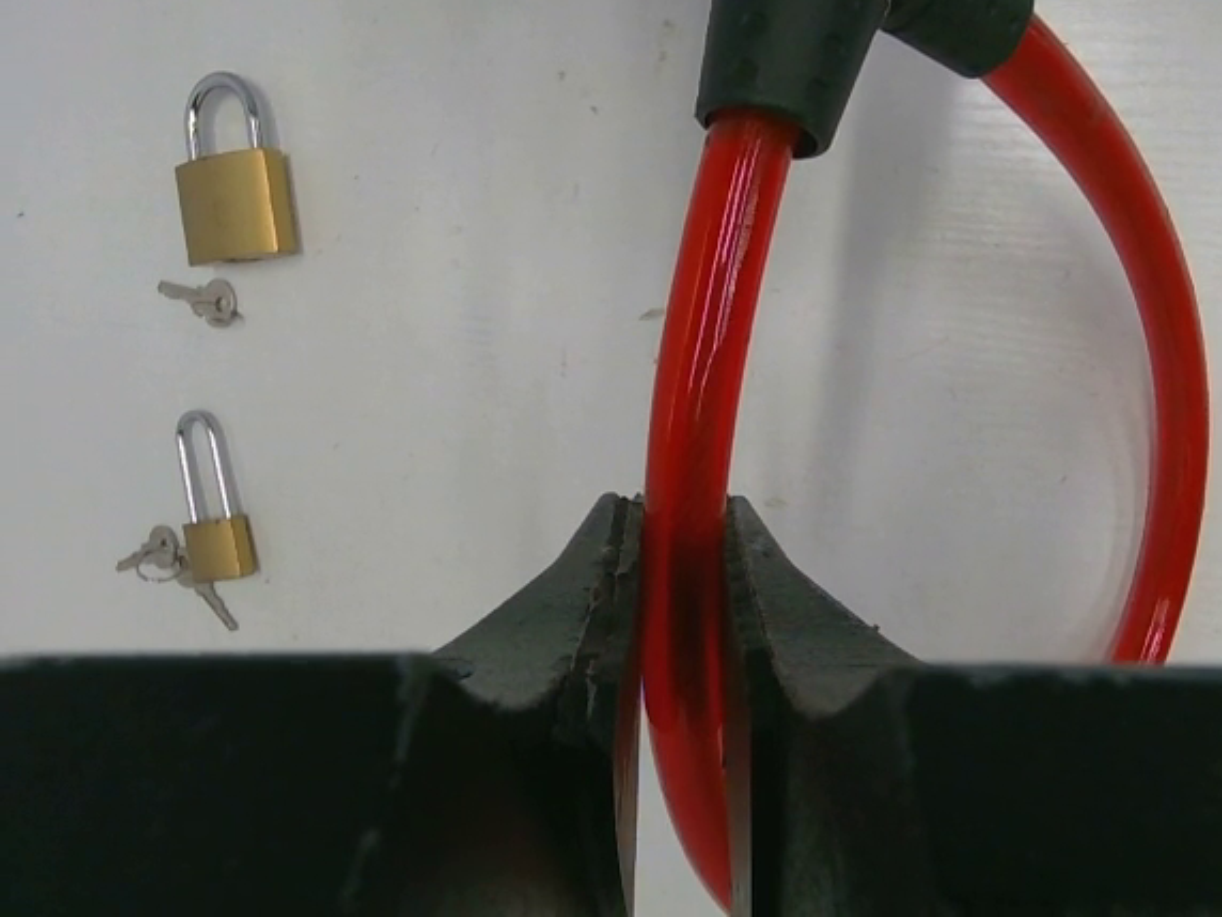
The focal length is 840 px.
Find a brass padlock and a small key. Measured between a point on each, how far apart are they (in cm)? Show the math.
Brass padlock: at (236, 191), depth ≈ 31.6 cm
Small key: at (210, 302), depth ≈ 34.2 cm
Difference across the image ≈ 4.6 cm
Depth difference = 34.2 - 31.6 = 2.6 cm
Distance = √(difference across the image² + depth difference²) = √(4.6² + 2.6²) = 5.3 cm
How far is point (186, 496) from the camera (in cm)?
36.7
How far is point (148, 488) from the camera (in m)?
0.38
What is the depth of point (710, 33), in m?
0.11
